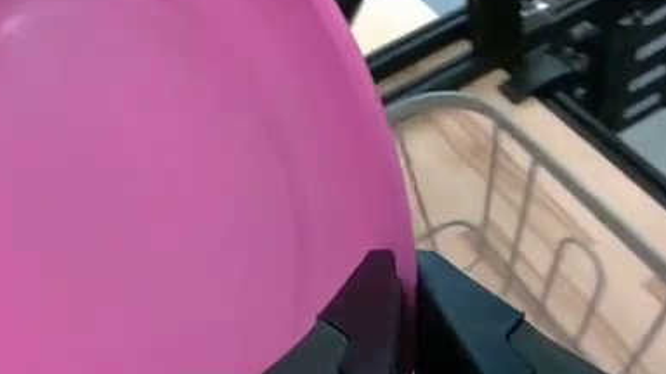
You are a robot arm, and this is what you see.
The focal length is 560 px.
what's the side-to-side gap from the fingers to the magenta plate located at x=103, y=158
Round it.
Estimate: 8 centimetres left.

How far do you have to raise or lower the gripper, in its own frame, to point straight at the magenta plate located at x=103, y=158? Round it.
I'd say 1 centimetre up.

In the approach direction, what's the distance between the fingertips and the magenta plate located at x=103, y=158? Round it.
Around 5 centimetres forward.

